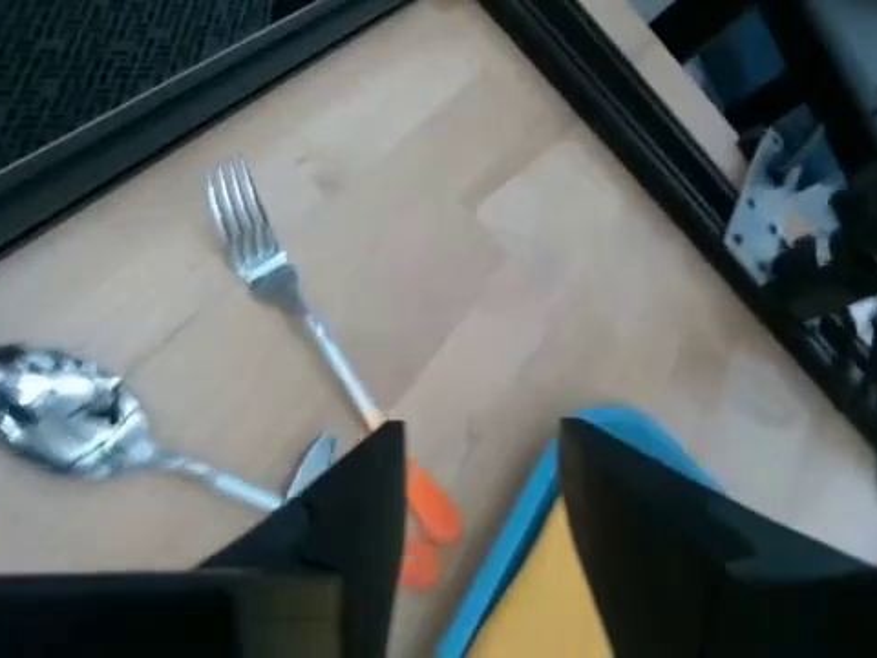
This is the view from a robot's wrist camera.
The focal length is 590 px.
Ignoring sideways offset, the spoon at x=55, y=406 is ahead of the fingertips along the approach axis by 0.081 m.
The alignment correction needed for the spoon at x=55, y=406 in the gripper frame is 0.134 m left and 0.035 m down.
